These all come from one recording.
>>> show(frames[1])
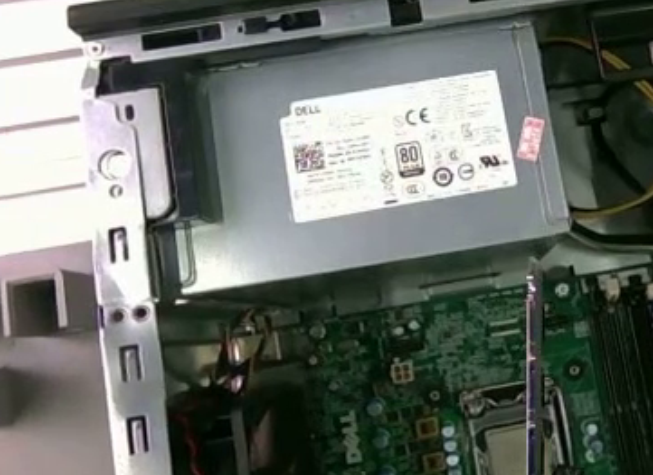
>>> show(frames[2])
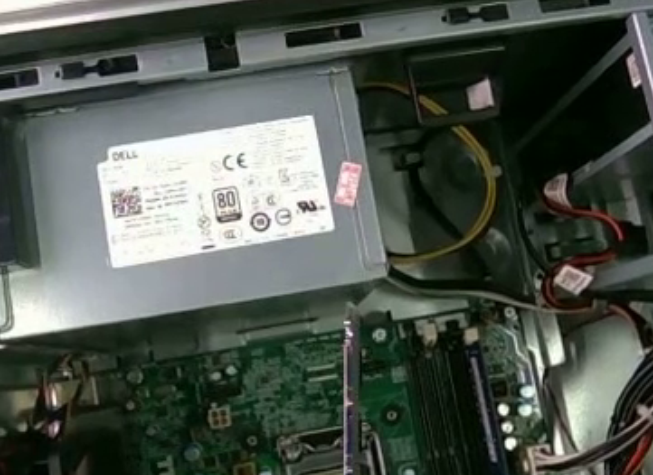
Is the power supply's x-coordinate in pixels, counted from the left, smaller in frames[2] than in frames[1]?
yes
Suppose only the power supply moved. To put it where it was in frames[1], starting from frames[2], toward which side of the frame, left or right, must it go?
right
